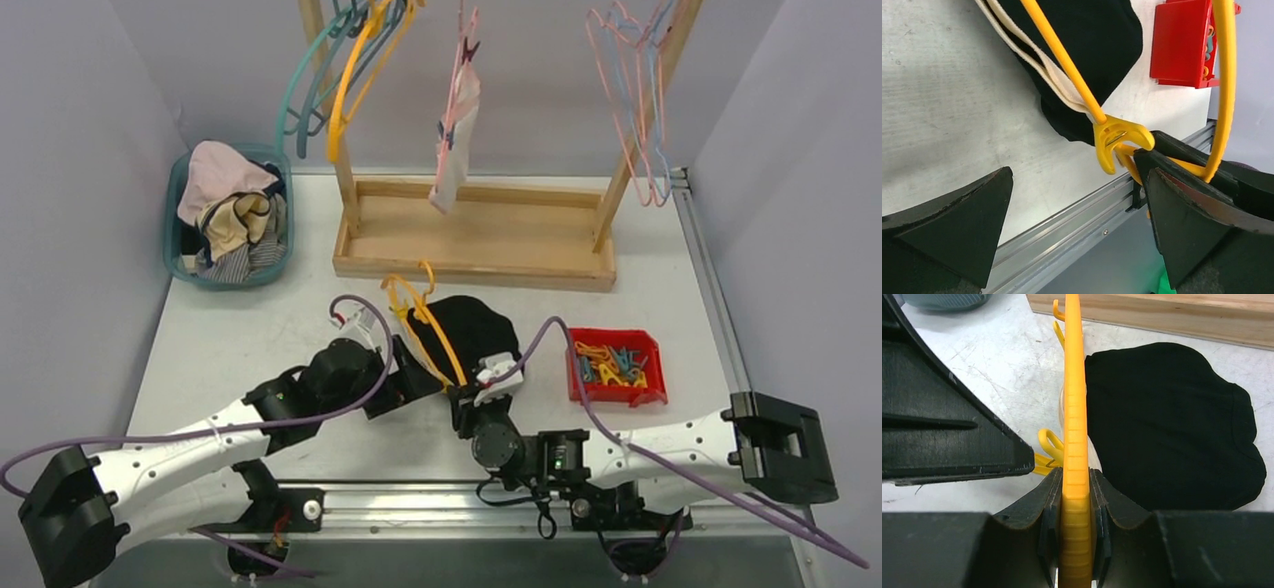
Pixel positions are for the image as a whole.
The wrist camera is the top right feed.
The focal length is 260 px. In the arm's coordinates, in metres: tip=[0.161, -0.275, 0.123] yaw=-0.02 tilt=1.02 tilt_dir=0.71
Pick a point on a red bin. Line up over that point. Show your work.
Red bin: pixel (1180, 42)
Spot straight below the gripper: (988, 141)
Gap right in the picture ≈ 0.254 m
Gap up in the picture ≈ 0.093 m
Picture right, in the arm's axes = (cos(yaw), sin(yaw)) = (cos(-0.02), sin(-0.02)) = (1.000, -0.020)
Picture up, in the arm's axes = (-sin(yaw), cos(yaw)) = (0.020, 1.000)
Move = gap right × picture right + gap up × picture up = 0.254 × (1.000, -0.020) + 0.093 × (0.020, 1.000) = (0.256, 0.088) m
Target = tip + move = (0.161, -0.275) + (0.256, 0.088) = (0.417, -0.187) m
Length of the move = √(0.256² + 0.088²) = 0.271 m
Lined up before moving (within 0.02 m)? 0.271 ≥ 0.02, so no
